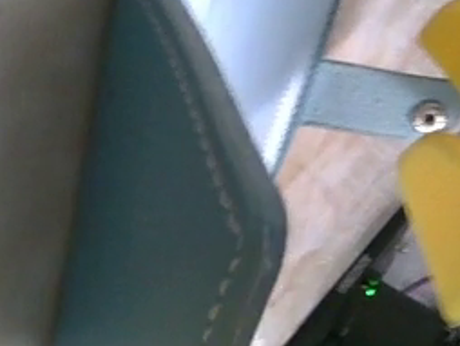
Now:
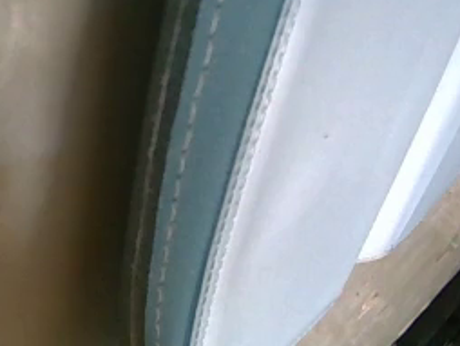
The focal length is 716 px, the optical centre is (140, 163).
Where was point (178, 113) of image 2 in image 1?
moved
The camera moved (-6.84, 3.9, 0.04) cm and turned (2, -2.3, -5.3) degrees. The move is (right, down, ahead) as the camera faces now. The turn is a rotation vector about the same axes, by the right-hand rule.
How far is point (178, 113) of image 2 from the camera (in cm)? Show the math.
Same point in image 1: it moved, so can't triangulate
Estimated depth ≈ 6.7 cm
